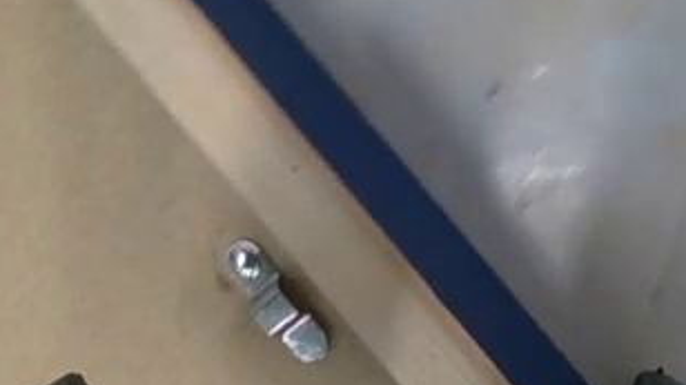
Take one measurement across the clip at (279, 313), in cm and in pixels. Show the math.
Real size ≈ 2.5 cm
Edges: (230, 248), (316, 361)
Apparent size = √((316 - 230)² + (361 - 248)²) = 142 px
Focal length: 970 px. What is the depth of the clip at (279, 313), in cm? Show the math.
Distance from the camera = focal length × real size / apparent size = 970 × 2.5 / 142 = 17.1 cm
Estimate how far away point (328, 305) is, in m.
0.17
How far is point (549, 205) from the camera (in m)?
0.15
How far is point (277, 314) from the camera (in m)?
0.17
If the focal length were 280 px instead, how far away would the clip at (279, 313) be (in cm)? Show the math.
Distance from the camera = focal length × real size / apparent size = 280 × 2.5 / 142 = 4.9 cm
